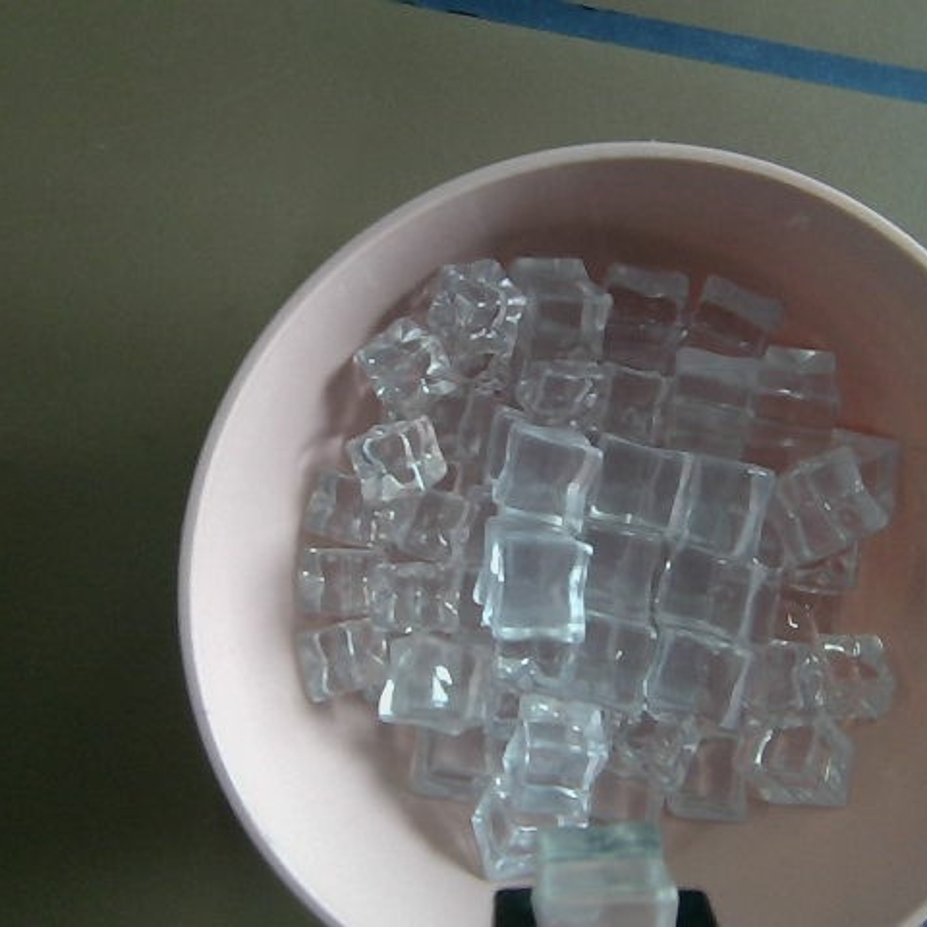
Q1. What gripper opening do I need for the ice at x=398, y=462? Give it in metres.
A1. 0.023 m.

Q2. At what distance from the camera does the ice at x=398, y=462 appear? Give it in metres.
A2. 0.242 m.

